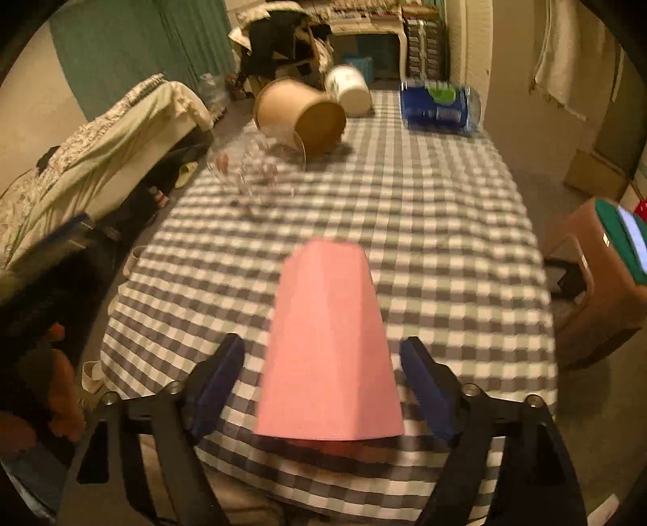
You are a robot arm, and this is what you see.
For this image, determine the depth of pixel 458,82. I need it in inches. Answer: 51.4 in.
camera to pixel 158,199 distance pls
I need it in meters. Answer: Its depth is about 1.143 m.
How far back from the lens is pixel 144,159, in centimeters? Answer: Looks like 99.8 cm.
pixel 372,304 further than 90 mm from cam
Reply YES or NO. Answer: YES
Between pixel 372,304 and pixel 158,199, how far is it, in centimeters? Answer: I get 146.5 cm.
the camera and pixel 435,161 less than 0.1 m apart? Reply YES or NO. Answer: NO
